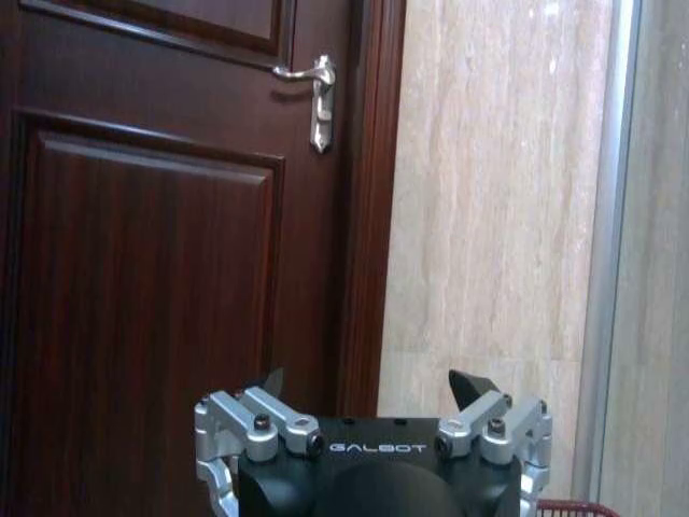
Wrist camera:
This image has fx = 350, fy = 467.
Camera-to-spot at x=162, y=148 range in metres? Number only.
0.658
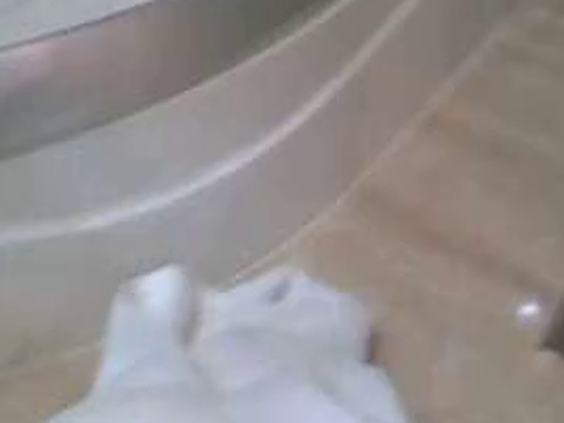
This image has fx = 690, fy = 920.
Camera-to-spot at x=354, y=295 range in metres? Number only.
0.609
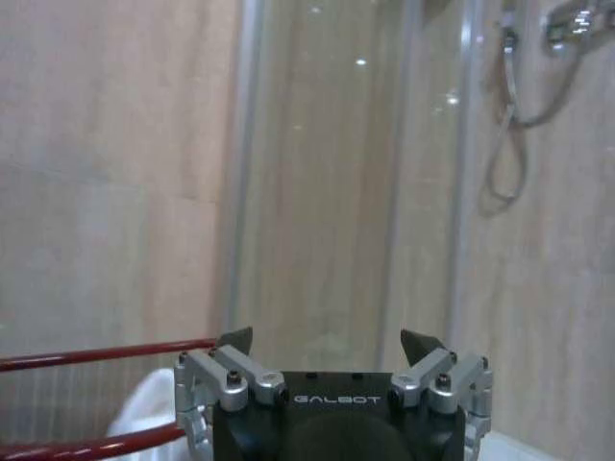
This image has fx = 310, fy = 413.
Camera-to-spot at x=484, y=83 range in metres? Number only.
1.075
